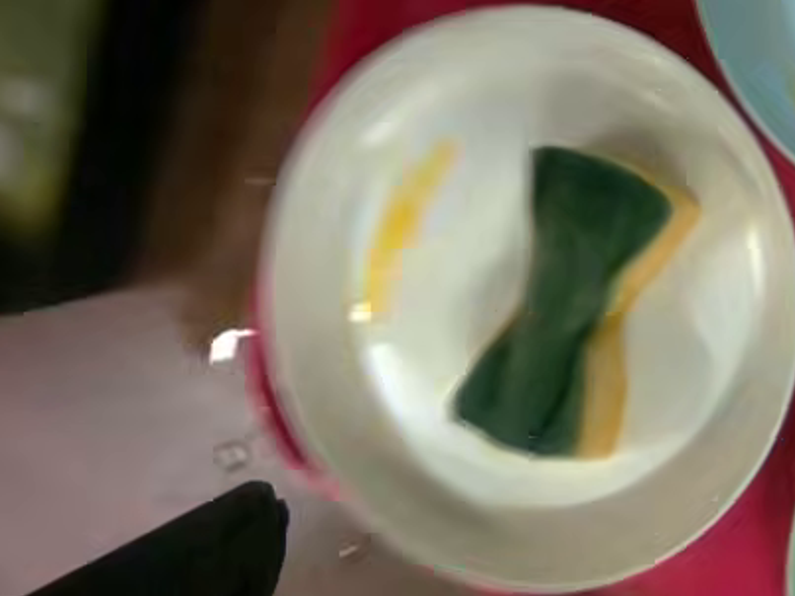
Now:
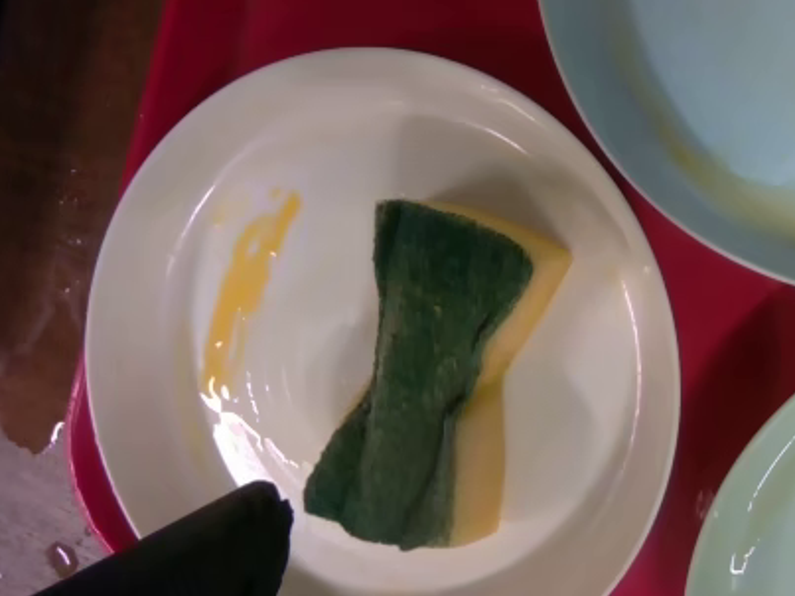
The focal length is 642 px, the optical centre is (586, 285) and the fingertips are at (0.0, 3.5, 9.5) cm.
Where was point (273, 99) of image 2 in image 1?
[436, 56]
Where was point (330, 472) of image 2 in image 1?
[475, 384]
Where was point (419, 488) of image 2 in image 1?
[553, 403]
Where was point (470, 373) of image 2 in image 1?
[600, 306]
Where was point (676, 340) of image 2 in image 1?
out of view
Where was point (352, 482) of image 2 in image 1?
[494, 394]
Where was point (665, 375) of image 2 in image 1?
[785, 318]
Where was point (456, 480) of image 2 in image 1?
[584, 401]
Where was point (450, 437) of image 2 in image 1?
[581, 360]
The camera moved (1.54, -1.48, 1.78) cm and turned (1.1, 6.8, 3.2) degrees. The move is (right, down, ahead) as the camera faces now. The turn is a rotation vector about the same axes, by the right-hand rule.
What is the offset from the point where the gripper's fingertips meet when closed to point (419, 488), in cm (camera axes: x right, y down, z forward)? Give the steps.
Match in image 1: (553, 403)
Lens distortion: small
Corrected for the turn = (553, 403) rotated by (-1.1, -6.8, -3.2) degrees = (483, 421)
Disparity in y = 421 - 488 = -67 px
Pixels from centre = 421 - 285 = 136 px
Depth = (focal length · move down - pixels from centre · move ahead) / disparity = (642 · (-1.48) - 136 · 1.78) / (-67) = (-950.16 - 242.08) / (-67) = -1192.24 / (-67) = 17.8 cm
Right of the camera = (x - centre x) · depth / focal length = (419 - 586) · 17.8 / 642 = -4.6 cm
Down from the camera = (y - centre y) · depth / focal length = (488 - 285) · 17.8 / 642 = 5.6 cm
Offset = (right, down, depth) - fingertips = (-4.6, 5.6, 17.8) - (0.0, 3.5, 9.5) = (-4.6, 2.1, 8.3) cm
Between the fingers? no
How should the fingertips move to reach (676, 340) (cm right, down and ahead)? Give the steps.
Match in image 1: out of view, so can't triangulate
Depth ≈ 17.3 cm
Right of the camera = (x - centre x) · depth / focal length = (676 - 586) · 17.3 / 642 = 2.4 cm
Down from the camera = (y - centre y) · depth / focal length = (340 - 285) · 17.3 / 642 = 1.5 cm
Offset = (right, down, depth) - fingertips = (2.4, 1.5, 17.3) - (0.0, 3.5, 9.5) = (2.4, -2.0, 7.8) cm
Between the fingers? no
